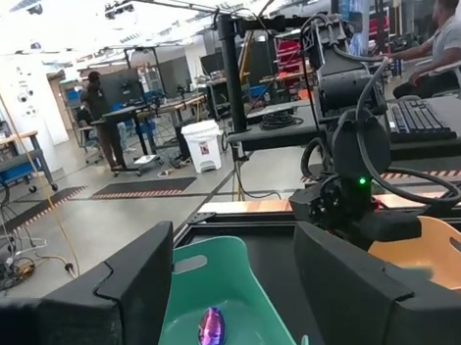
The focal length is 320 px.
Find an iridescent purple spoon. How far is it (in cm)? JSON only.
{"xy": [213, 322], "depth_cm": 46.1}
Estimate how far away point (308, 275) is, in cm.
9.3
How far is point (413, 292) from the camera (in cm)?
6.0
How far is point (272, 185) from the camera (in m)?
3.190
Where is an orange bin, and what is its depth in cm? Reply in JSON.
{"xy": [443, 253], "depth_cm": 47.4}
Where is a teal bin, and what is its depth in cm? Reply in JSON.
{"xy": [215, 280], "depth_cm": 52.1}
